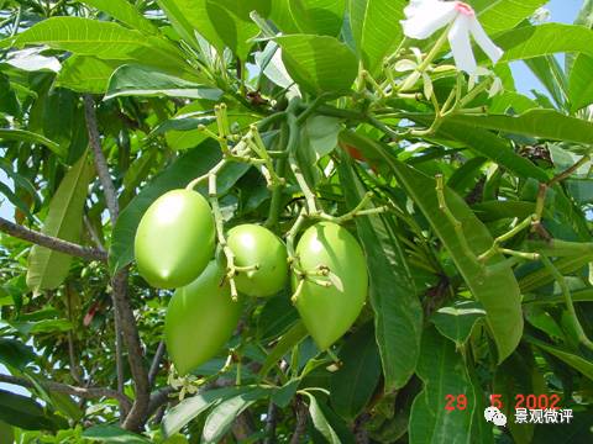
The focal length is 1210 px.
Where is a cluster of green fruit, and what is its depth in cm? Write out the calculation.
Position in the image: (253, 274)
Opposite edges: (137, 264), (367, 286)
Apparent span = √((367 - 137)² + (286 - 264)²) = 231 px
Physical span ≈ 15.7 cm
Distance from the camera = focal length · physical span / apparent span = 1210 · 15.7 / 231 = 82.2 cm
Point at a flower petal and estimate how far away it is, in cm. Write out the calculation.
Position in the image: (462, 45)
Opposite edges: (458, 15), (466, 72)
Apparent span = √((466 - 458)² + (72 - 15)²) = 58 px
Physical span ≈ 3.8 cm
Distance from the camera = focal length · physical span / apparent span = 1210 · 3.8 / 58 = 79.3 cm
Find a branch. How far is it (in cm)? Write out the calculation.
Position in the image: (121, 284)
Opposite edges: (87, 94), (141, 427)
Apparent span = √((141 - 87)² + (427 - 94)²) = 337 px
Physical span ≈ 37.7 cm
Distance from the camera = focal length · physical span / apparent span = 1210 · 37.7 / 337 = 135.4 cm
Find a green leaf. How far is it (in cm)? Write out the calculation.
Position in the image: (389, 290)
Opposite edges: (350, 169), (407, 381)
Apparent span = √((407 - 350)² + (381 - 169)²) = 220 px
Physical span ≈ 16.9 cm
Distance from the camera = focal length · physical span / apparent span = 1210 · 16.9 / 220 = 93.0 cm
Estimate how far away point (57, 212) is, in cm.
157.5
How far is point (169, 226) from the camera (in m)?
0.805
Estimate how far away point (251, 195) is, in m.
1.049
